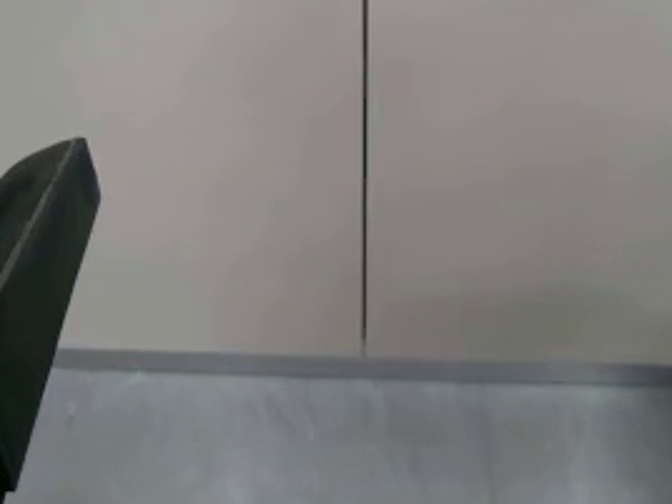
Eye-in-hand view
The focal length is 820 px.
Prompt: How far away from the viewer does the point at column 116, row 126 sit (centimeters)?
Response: 54.1 cm

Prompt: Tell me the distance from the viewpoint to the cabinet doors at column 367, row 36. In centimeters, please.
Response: 48.5 cm

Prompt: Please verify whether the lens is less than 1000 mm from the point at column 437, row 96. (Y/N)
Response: Y

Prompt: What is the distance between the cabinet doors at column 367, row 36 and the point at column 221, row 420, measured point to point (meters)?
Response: 0.443 m

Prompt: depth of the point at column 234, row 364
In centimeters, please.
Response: 82.6 cm

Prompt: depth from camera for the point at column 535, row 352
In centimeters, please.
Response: 70.4 cm

